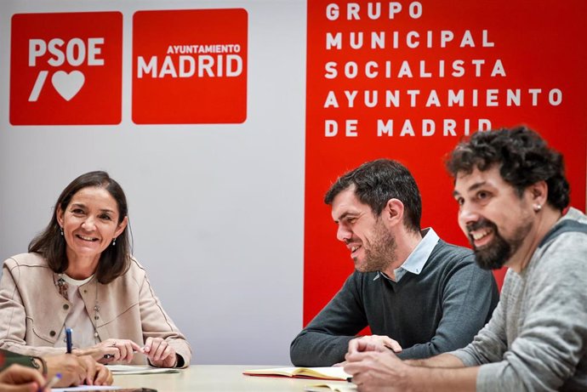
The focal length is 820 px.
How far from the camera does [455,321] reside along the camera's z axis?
2697 mm

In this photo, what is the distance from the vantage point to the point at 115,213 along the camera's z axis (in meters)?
3.48

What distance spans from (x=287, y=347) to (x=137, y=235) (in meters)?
0.91

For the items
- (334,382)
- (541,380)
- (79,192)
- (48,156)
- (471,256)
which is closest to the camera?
(541,380)

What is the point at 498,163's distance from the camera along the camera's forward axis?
6.61 ft

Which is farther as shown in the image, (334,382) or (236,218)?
(236,218)

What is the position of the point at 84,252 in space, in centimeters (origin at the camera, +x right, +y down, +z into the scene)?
(-86, 23, 335)

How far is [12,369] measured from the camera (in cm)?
188

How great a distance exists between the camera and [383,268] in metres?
3.02

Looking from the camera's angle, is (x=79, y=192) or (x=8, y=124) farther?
(x=8, y=124)

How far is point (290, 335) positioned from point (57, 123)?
156cm

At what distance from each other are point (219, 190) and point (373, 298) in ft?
3.72

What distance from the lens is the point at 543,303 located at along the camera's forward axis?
182 centimetres

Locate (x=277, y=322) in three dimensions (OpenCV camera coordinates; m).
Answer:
(-0.08, 0.61, 3.91)

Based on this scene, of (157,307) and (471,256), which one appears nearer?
(471,256)

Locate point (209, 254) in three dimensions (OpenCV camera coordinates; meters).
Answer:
(-0.41, 0.28, 3.95)

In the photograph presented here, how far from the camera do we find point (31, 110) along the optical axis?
4.09 metres

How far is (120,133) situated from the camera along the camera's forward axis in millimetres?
4023

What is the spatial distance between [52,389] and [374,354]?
840 mm

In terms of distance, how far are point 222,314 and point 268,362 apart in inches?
12.6

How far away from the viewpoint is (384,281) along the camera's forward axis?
10.1 ft

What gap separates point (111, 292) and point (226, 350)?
2.45 feet

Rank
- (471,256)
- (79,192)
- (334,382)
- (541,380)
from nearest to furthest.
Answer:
(541,380) → (334,382) → (471,256) → (79,192)
